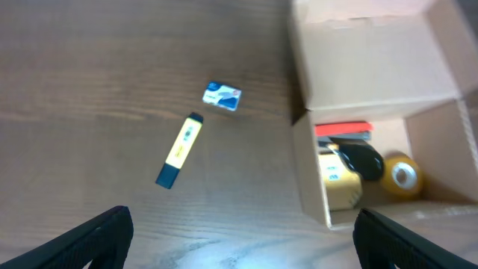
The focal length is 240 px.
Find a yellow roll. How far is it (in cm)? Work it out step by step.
Position in the image: (402, 179)
Endpoints: (384, 172), (422, 180)
Size in the image = √((422 - 384)² + (180 - 172)²) = 39 px
Real size ≈ 5.6 cm
Depth = focal length · real size / size in the image = 240 · 5.6 / 39 = 34.5 cm
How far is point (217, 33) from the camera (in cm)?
41.1
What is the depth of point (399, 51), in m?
0.310
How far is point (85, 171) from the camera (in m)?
0.366
